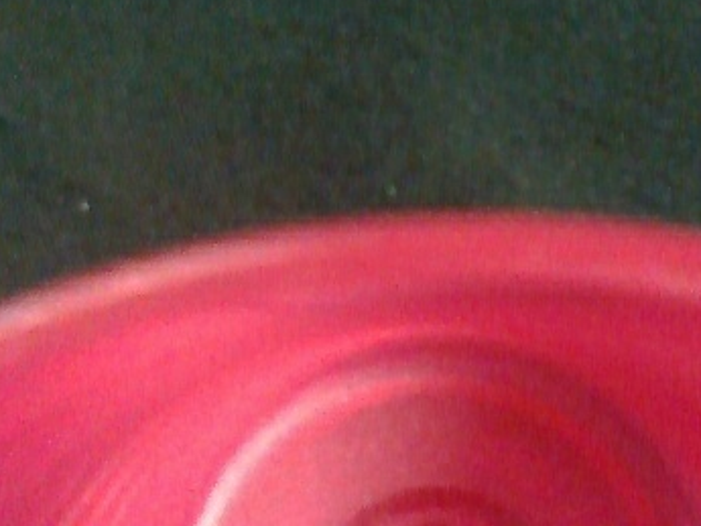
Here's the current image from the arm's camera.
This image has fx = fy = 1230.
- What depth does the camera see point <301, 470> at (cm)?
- 12.0 cm
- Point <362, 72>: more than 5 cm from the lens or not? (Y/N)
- Y
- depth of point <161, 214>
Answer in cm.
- 12.2 cm
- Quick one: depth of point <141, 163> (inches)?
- 4.8 in
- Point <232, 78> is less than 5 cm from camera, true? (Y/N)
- N
